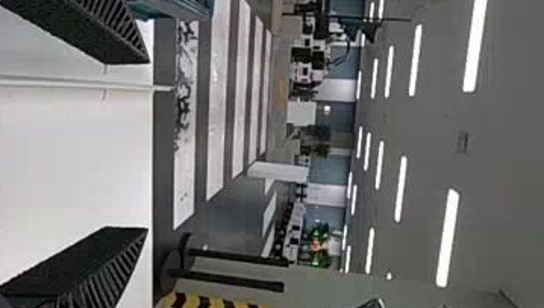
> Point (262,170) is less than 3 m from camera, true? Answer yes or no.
No.
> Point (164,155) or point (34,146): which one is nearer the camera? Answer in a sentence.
Comparing point (164,155) and point (34,146), the smaller distance from the camera belongs to point (34,146).
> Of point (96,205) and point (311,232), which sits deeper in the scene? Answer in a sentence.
Between point (96,205) and point (311,232), the greater distance from the camera belongs to point (311,232).
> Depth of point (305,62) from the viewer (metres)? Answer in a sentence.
The photo places point (305,62) at a depth of 8.92 m.
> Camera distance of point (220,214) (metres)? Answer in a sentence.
From where the picture was taken, point (220,214) is about 3.80 m away.
